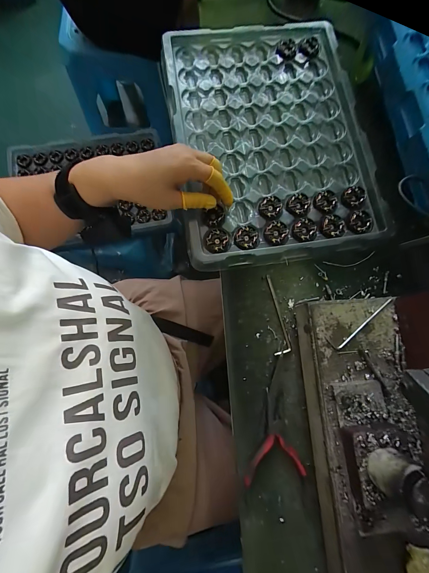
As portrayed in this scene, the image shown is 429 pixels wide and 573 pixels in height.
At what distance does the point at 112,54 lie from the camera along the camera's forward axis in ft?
2.606

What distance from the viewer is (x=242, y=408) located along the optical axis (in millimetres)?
307

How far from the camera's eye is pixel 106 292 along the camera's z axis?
252mm

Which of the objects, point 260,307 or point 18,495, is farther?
point 260,307

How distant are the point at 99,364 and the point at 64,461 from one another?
0.223 ft

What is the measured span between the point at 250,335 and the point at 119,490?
19.9cm

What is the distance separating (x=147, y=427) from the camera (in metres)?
0.242

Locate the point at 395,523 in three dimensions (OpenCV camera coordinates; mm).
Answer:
(167, 219, 233)

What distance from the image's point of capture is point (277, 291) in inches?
13.11

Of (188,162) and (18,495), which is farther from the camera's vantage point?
(188,162)

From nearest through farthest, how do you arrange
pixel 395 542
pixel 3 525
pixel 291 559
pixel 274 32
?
pixel 3 525
pixel 395 542
pixel 291 559
pixel 274 32

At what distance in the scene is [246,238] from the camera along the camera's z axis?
33.2cm

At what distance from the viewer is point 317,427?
0.882 ft

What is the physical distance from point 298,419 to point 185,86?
0.492 metres

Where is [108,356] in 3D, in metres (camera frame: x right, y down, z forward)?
(-0.094, 0.062, 0.222)

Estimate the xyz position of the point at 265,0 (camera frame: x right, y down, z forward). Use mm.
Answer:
(84, -471, 414)

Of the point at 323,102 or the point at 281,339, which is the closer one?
the point at 281,339

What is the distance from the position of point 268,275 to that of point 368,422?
18.8 centimetres

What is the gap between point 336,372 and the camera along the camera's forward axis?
26.6 centimetres

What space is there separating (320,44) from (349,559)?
66.2 centimetres

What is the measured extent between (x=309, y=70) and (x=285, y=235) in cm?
28.8

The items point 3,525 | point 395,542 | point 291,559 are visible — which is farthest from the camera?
point 291,559

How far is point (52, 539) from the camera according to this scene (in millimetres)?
152
